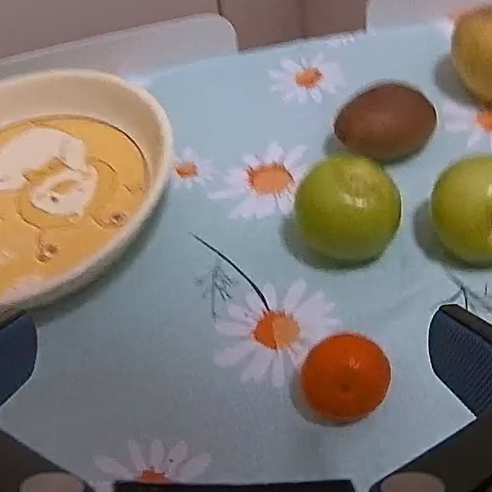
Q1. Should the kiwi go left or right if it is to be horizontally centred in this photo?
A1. left

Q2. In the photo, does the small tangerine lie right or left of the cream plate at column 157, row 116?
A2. right

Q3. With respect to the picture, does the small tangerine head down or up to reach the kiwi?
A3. up

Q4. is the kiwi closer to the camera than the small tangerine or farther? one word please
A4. farther

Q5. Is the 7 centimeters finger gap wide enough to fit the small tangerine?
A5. yep

